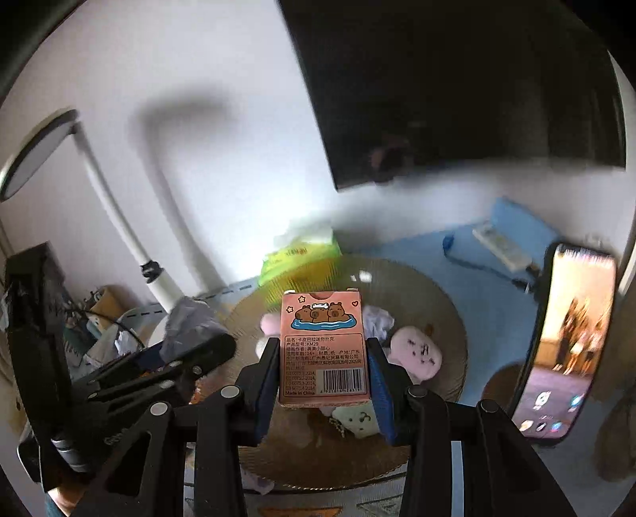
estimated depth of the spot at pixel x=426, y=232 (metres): 0.450
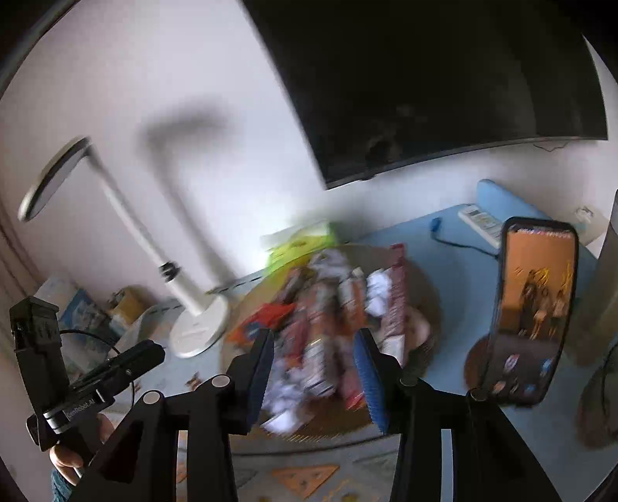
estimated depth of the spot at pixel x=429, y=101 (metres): 0.282
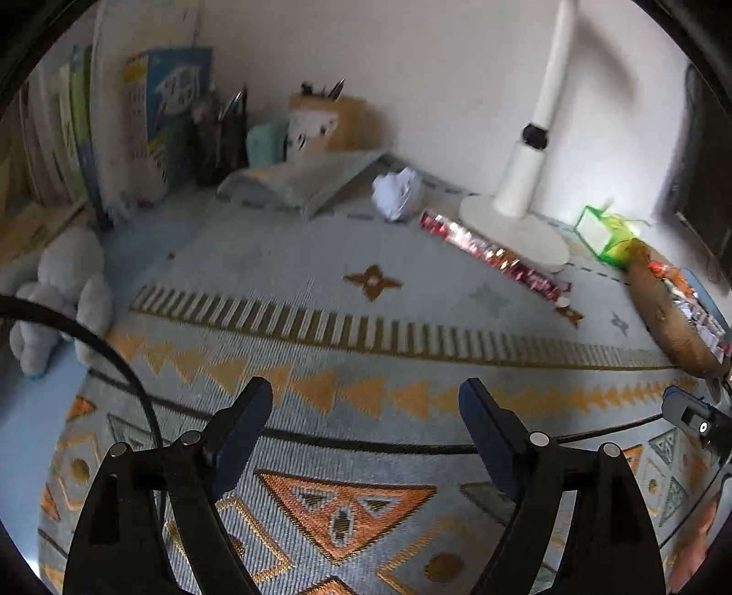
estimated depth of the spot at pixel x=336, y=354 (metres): 0.162
